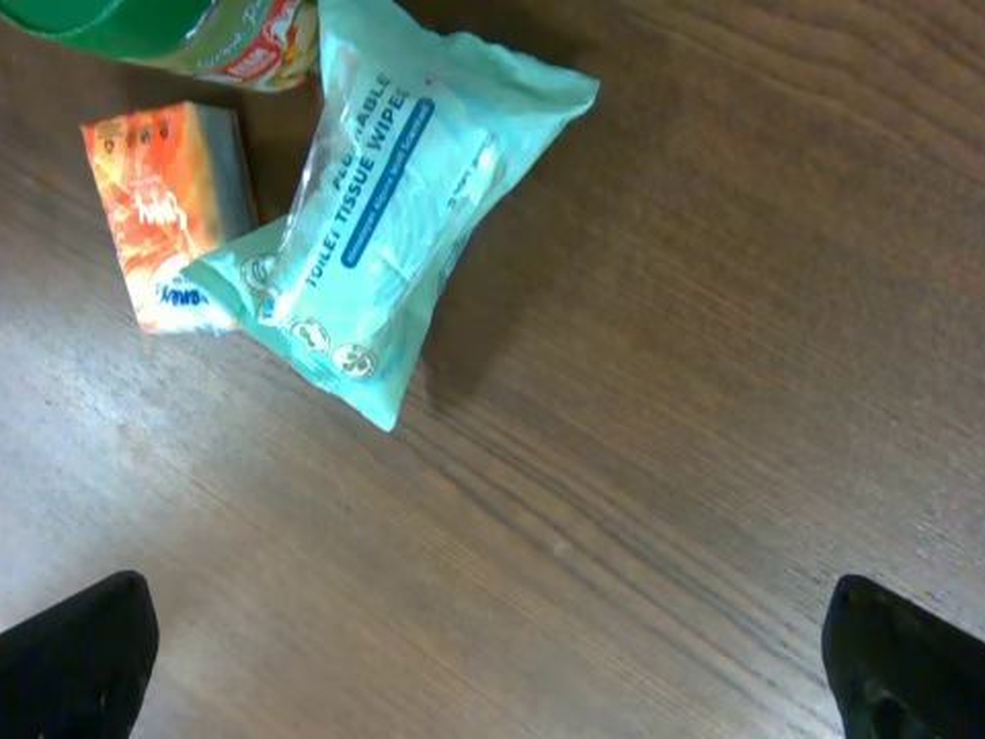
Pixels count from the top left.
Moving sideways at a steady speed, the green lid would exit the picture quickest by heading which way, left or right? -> left
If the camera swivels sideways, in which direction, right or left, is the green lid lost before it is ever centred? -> right
